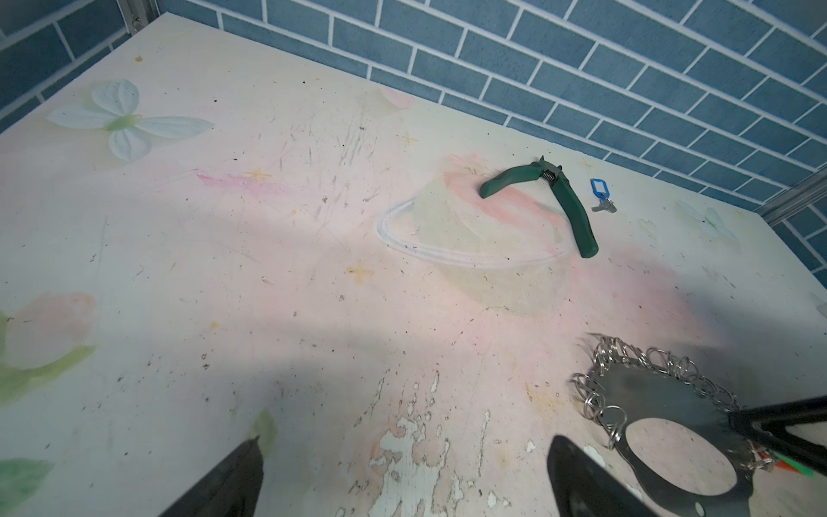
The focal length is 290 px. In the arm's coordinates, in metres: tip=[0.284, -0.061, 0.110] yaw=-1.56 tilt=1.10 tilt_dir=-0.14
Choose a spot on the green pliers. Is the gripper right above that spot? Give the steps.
Green pliers: at (538, 169)
Spot straight below the gripper: (348, 476)
Gap right in the image ≈ 0.228 m
Gap up in the image ≈ 0.341 m
Image right, in the arm's axes = (cos(yaw), sin(yaw)) = (cos(-1.56), sin(-1.56)) = (0.011, -1.000)
Image up, in the arm's axes = (-sin(yaw), cos(yaw)) = (1.000, 0.011)
Move = gap right · image right + gap up · image up = 0.228 · (0.011, -1.000) + 0.341 · (1.000, 0.011) = (0.344, -0.224) m
Target = tip + move = (0.284, -0.061) + (0.344, -0.224) = (0.628, -0.285) m
Distance to move = √(0.344² + (-0.224)²) = 0.411 m
Lined up (within 0.02 m)? 0.411 ≥ 0.02, so no
